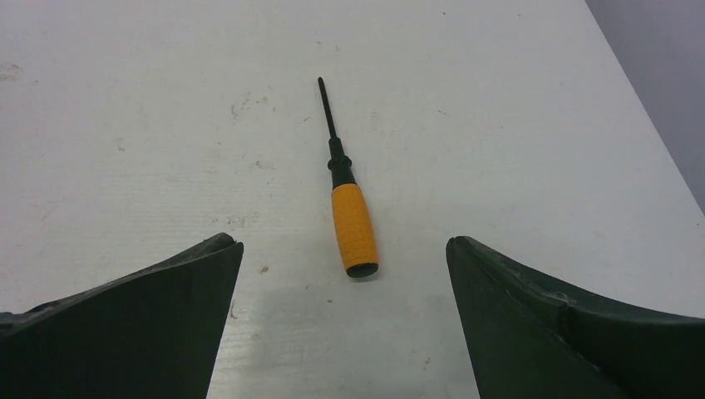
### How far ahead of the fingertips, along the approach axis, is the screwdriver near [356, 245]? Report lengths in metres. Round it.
about 0.03 m

